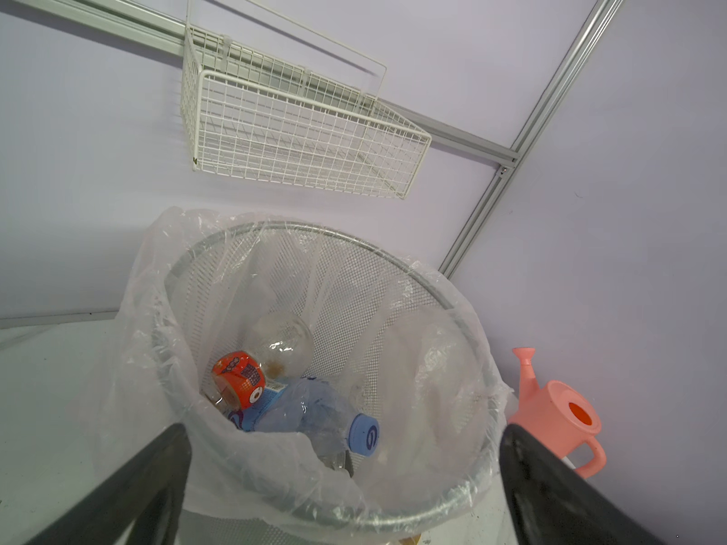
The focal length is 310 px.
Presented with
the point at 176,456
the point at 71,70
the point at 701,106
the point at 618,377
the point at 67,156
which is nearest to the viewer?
the point at 176,456

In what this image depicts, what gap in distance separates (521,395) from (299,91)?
65.3 cm

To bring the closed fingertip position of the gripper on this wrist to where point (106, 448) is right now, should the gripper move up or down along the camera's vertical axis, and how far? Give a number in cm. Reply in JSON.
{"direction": "down", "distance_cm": 3.5}

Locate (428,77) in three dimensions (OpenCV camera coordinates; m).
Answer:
(0.108, -0.307, 0.518)

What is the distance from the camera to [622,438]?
616 mm

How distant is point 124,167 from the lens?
0.384m

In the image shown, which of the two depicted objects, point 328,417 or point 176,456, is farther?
point 328,417

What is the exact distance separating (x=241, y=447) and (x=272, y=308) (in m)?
0.226

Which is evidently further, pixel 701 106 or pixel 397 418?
pixel 701 106

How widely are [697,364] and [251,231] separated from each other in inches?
28.39

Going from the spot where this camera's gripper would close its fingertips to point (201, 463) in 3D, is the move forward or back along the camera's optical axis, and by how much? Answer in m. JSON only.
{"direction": "forward", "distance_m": 0.046}

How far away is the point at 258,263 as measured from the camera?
0.312 metres

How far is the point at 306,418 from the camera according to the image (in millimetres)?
321

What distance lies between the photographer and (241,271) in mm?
296

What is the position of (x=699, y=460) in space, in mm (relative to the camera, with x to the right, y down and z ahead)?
(550, 288, 538)

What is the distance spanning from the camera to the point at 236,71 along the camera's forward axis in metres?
0.366

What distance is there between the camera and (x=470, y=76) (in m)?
0.559

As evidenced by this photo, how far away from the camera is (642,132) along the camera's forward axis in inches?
22.82

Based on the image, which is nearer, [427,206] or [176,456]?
[176,456]

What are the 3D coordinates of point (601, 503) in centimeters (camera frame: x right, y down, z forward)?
(5.1, 4.6, 6.9)

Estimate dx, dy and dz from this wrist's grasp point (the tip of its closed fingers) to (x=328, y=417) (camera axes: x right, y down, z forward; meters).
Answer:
(-0.032, 0.095, 0.235)

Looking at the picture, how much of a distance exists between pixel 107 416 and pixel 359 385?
0.289 m

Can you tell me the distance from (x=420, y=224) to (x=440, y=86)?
11.17 inches

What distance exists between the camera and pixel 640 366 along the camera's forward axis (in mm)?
592

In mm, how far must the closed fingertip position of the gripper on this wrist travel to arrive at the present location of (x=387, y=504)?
83

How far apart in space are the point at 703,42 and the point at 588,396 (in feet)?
1.988

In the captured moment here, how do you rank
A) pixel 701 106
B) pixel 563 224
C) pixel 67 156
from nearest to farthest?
pixel 67 156
pixel 701 106
pixel 563 224
